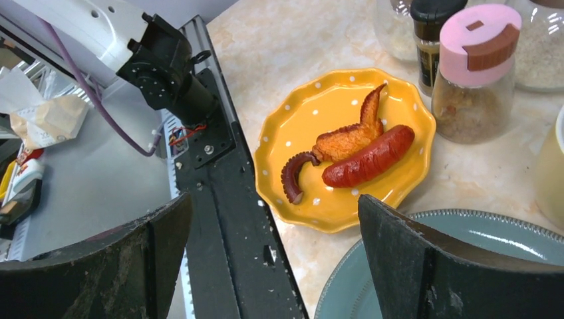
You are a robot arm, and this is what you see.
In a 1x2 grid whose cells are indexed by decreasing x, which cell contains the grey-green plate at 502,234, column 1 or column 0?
Column 0
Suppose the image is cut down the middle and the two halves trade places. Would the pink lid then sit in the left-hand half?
Yes
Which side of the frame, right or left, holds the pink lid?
Right
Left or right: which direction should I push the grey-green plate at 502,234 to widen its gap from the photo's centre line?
Right
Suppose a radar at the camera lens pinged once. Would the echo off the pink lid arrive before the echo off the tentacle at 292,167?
Yes
